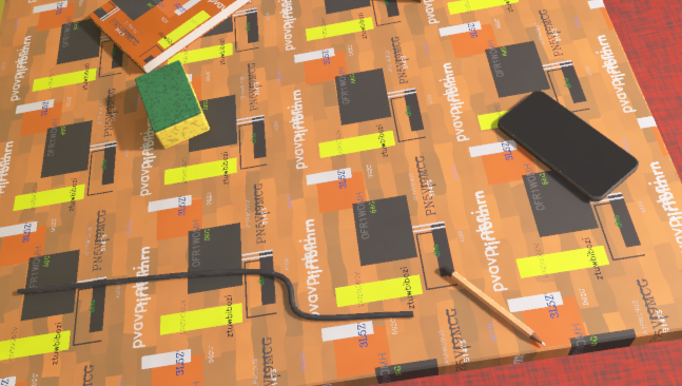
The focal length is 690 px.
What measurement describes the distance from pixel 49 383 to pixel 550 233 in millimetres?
521

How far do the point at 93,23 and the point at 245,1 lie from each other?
0.701 feet

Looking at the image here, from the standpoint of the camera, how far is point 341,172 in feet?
2.508

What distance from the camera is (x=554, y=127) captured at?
74.6cm

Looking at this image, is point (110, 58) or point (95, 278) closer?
point (95, 278)

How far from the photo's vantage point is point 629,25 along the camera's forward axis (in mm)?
1615

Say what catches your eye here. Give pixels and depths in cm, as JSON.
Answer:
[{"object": "phone", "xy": [568, 146], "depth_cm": 73.1}]

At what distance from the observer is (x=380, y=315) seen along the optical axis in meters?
0.664

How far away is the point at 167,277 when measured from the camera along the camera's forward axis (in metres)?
0.720

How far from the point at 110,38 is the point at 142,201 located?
27.4 centimetres

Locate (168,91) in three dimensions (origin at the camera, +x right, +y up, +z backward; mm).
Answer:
(-202, 119, -812)

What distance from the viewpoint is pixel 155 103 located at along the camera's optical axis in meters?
0.804

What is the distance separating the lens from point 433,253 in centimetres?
69.7

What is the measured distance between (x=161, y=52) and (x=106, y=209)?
0.727ft

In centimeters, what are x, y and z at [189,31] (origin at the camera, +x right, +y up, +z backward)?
(-19.5, 20.7, -89.1)

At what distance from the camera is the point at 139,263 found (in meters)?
0.740
